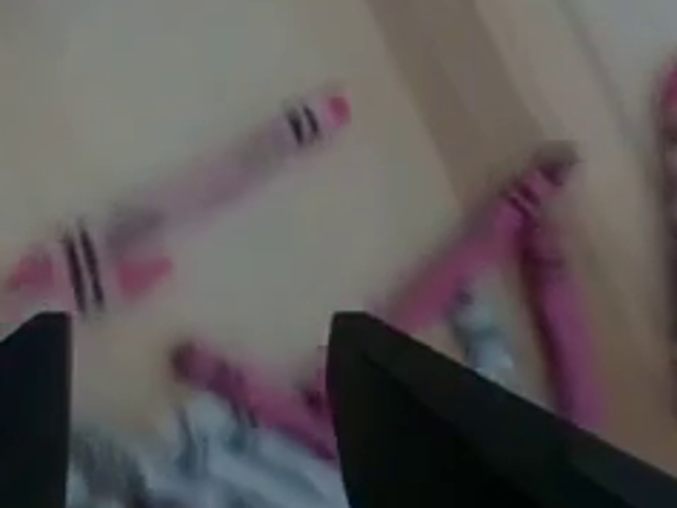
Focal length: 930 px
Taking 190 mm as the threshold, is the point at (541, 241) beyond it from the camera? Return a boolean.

True

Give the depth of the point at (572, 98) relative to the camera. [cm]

25.3 cm.

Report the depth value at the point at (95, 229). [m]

0.212 m.

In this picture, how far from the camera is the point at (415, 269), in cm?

23.6 cm.

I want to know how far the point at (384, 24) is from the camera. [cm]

23.9 cm.

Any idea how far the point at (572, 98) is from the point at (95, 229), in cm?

12.6 cm.

